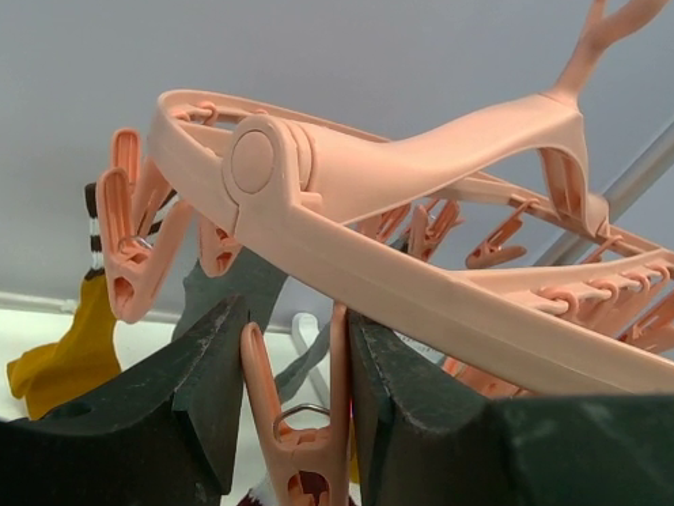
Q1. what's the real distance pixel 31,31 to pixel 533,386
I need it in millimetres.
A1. 387

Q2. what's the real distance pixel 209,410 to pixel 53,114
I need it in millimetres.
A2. 377

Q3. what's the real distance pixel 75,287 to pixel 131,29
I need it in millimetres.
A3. 260

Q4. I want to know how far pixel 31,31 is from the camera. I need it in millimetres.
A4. 352

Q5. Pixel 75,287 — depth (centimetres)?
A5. 50.9

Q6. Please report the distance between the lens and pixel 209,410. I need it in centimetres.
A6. 9.9

